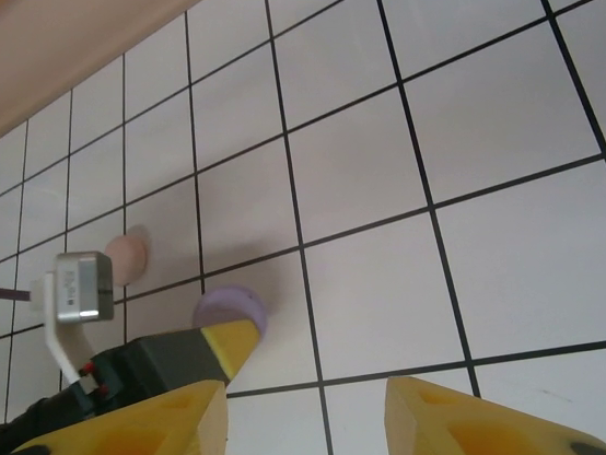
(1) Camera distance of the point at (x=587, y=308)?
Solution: 231 millimeters
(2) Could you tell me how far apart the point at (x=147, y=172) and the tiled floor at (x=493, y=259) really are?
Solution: 338 millimeters
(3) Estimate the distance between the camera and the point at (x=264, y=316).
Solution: 298 millimeters
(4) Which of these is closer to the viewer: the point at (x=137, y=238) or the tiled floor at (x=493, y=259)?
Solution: the tiled floor at (x=493, y=259)
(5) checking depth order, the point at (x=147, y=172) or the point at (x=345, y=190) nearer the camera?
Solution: the point at (x=345, y=190)
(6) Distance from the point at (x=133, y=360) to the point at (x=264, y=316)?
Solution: 94 millimeters
